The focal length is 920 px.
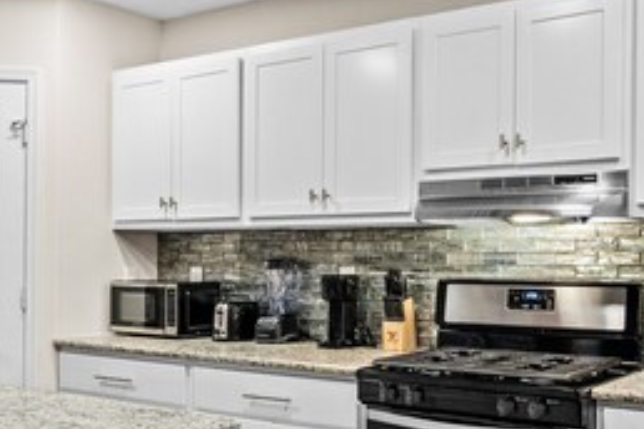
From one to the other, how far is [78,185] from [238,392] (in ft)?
4.81

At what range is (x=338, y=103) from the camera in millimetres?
3760

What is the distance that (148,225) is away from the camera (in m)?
4.41

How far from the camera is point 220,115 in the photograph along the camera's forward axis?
4120 mm

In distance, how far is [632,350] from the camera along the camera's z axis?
319 centimetres

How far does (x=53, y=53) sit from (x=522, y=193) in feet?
7.66

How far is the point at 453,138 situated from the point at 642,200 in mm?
736

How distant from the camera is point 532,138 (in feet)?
10.6

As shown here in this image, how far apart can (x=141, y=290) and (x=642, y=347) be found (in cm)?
224

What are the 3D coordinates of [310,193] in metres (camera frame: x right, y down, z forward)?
(-0.05, -0.08, 3.81)

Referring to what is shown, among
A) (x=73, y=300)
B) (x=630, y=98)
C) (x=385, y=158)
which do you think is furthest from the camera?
(x=73, y=300)

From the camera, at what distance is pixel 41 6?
170 inches

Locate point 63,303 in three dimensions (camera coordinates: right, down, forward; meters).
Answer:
(-1.21, 0.42, 4.29)

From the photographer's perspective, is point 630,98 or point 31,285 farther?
point 31,285

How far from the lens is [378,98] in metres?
3.65

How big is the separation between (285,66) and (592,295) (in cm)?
157

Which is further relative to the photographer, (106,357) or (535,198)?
(106,357)

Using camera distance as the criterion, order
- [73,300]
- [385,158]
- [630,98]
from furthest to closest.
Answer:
[73,300] > [385,158] > [630,98]

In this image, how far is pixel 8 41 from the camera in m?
4.28

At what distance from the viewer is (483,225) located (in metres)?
3.68

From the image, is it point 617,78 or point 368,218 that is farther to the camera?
point 368,218

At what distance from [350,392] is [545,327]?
76 cm

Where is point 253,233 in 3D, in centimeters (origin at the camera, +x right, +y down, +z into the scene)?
(-33, 9, 442)
